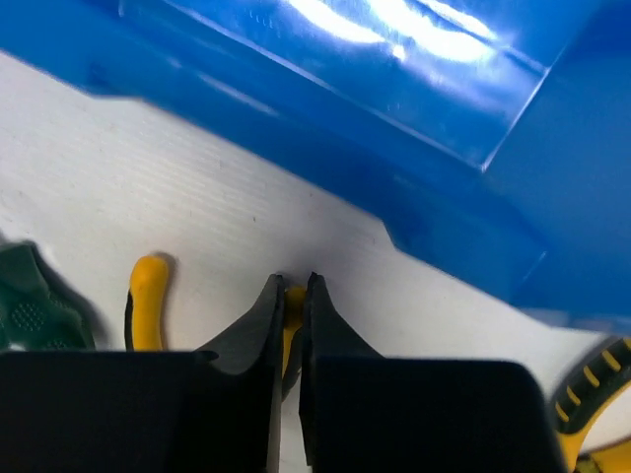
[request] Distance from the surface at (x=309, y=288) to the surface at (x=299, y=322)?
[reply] 0.7 inches
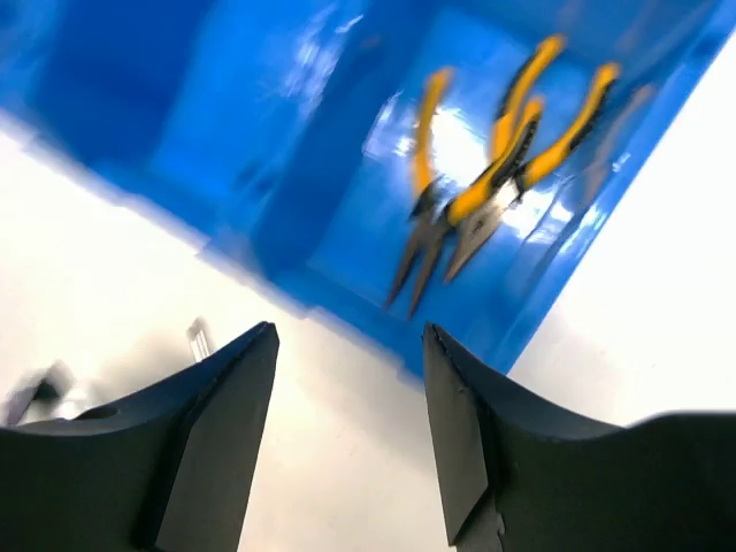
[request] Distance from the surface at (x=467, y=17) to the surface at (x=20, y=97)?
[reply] 10.6 inches
